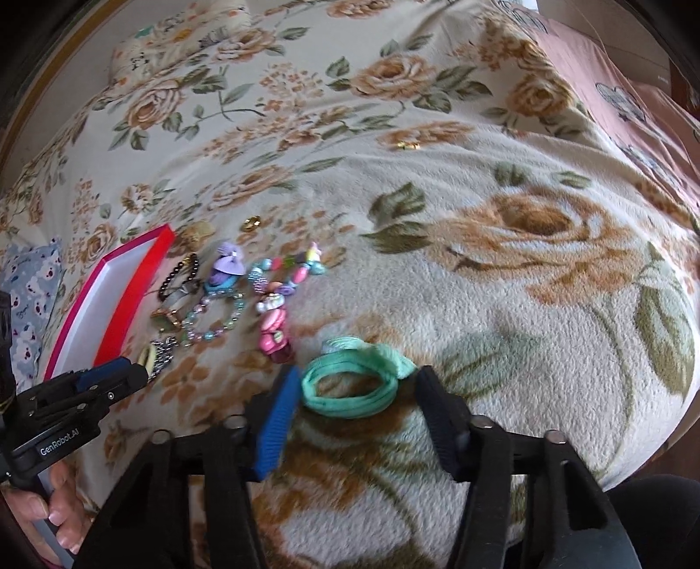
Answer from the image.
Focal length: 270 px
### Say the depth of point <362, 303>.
about 0.159 m

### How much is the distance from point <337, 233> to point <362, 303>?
about 0.084 m

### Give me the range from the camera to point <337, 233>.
about 0.218 m

